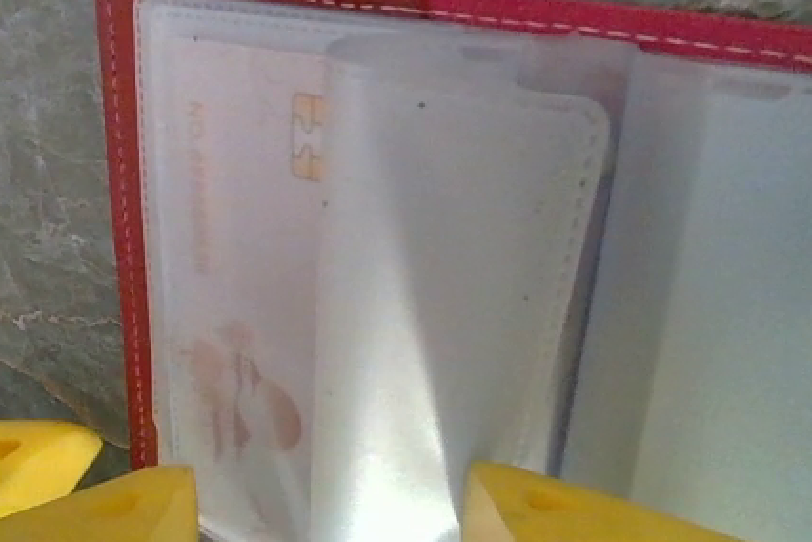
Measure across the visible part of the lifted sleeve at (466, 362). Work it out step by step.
Real span ≈ 3.3 cm
Opposite edges: (315, 356), (565, 366)
Apparent span = sqrt((565 - 315)^2 + (366 - 356)^2) = 250 px
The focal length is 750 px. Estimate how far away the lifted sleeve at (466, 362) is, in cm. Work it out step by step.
Distance = focal length * real span / apparent span = 750 * 3.3 / 250 = 9.9 cm
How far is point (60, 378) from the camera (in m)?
0.176
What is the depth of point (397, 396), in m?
0.096
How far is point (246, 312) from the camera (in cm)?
11.7
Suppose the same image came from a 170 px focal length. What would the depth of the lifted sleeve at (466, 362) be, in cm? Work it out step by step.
Distance = focal length * real span / apparent span = 170 * 3.3 / 250 = 2.2 cm
